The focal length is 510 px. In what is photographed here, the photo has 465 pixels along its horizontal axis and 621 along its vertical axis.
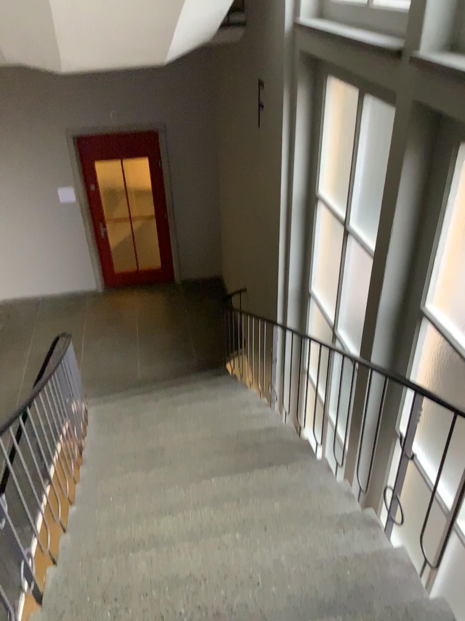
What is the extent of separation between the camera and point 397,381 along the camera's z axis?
2631 mm

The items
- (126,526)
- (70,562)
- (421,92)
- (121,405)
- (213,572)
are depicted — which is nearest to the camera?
(421,92)

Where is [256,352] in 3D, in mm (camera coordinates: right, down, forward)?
(235, 447, 4797)

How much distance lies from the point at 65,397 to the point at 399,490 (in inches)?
85.8

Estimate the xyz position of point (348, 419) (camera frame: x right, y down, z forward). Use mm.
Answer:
(671, 662, 2943)

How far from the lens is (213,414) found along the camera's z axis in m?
4.38

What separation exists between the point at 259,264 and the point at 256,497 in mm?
2469

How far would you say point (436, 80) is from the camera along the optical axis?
6.30 feet

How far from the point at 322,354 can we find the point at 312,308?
1.39 m

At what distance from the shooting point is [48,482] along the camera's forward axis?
2.68 m

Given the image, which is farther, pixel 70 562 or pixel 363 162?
pixel 363 162

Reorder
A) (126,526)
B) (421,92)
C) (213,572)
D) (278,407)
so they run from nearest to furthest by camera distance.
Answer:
(421,92), (213,572), (126,526), (278,407)

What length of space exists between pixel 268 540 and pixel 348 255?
192cm

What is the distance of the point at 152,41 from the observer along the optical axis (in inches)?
134

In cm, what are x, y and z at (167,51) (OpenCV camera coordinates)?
(-46, -180, 367)

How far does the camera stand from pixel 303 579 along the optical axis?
6.93ft

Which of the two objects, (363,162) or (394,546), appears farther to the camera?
(363,162)

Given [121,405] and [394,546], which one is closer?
[394,546]

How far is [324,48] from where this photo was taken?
3311 mm

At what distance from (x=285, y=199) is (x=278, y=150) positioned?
0.43 m

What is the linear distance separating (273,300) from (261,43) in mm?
2157

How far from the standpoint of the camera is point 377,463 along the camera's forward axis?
9.39 feet

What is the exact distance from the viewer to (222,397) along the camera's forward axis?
4777mm
